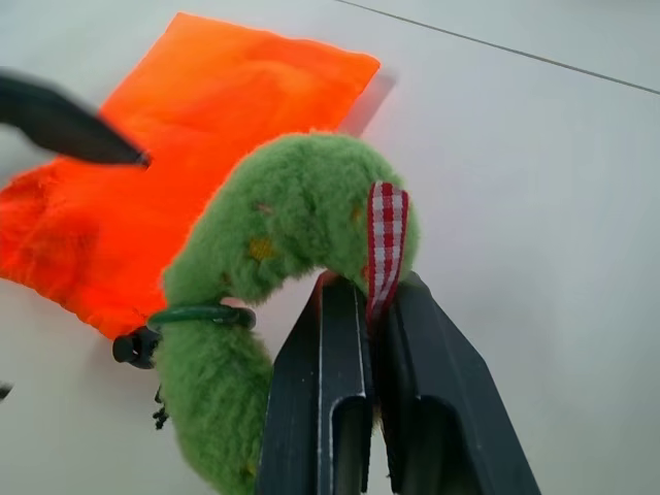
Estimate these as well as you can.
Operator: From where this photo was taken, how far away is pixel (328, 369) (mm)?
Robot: It's about 64 millimeters away.
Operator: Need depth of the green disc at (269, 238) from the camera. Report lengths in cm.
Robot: I'd say 7.9 centimeters.
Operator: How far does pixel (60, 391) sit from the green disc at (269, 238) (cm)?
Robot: About 16.2 centimeters.
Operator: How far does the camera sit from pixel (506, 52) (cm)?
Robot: I'd say 24.7 centimeters.
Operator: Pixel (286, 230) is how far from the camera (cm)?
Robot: Its depth is about 7.8 centimeters.
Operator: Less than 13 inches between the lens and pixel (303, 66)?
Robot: yes
